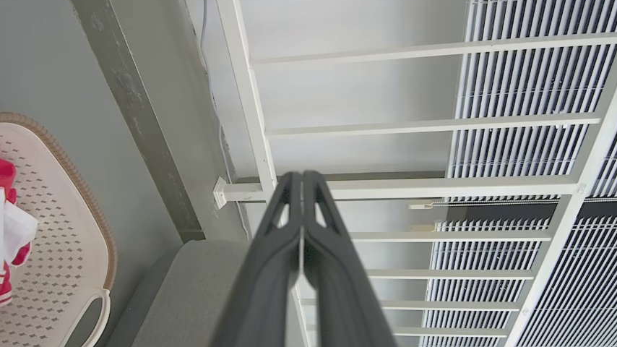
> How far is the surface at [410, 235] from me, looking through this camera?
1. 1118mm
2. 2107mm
1
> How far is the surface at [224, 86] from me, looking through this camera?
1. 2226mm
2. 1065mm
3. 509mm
2
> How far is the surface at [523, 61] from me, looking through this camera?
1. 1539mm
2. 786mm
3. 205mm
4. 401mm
2
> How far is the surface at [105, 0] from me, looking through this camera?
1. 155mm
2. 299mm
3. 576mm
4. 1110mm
3
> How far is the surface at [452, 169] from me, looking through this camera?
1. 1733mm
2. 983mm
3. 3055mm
2
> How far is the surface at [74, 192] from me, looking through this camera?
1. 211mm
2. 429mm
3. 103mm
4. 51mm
2
